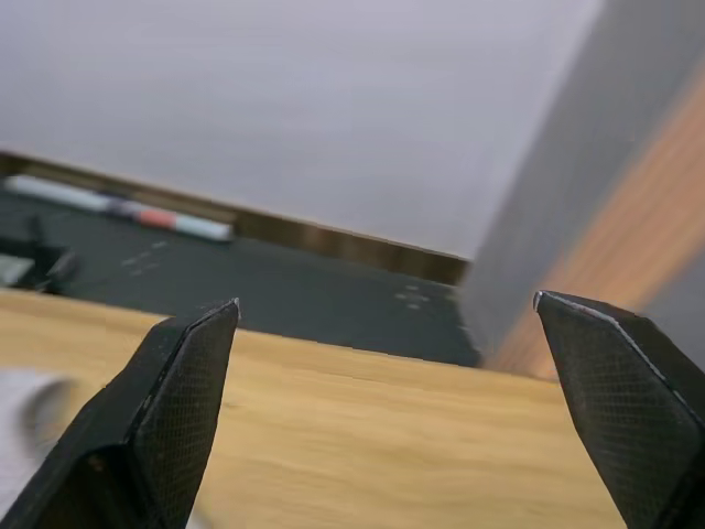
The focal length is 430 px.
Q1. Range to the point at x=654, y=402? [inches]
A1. Approximately 2.6 in.

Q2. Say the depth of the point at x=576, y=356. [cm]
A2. The camera is 8.8 cm from the point at x=576, y=356.

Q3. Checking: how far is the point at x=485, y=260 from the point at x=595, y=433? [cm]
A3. roughly 98.3 cm

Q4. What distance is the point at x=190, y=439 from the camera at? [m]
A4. About 0.074 m from the camera.

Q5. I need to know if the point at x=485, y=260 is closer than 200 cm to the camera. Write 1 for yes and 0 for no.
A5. 1

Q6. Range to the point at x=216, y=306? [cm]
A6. The camera is 9.3 cm from the point at x=216, y=306.

